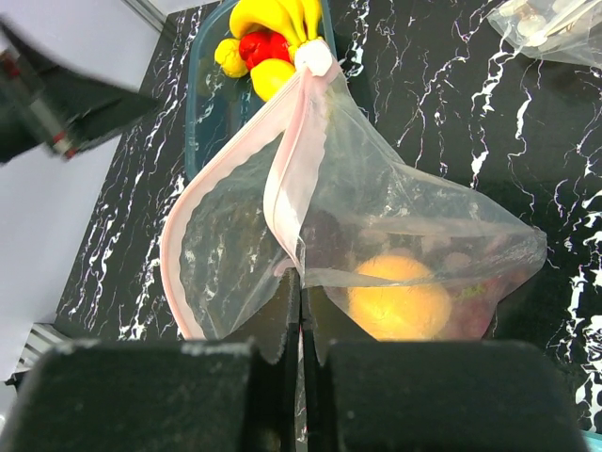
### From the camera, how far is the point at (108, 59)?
78.9 cm

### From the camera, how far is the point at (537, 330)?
34.6 cm

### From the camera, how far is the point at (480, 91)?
43.9 cm

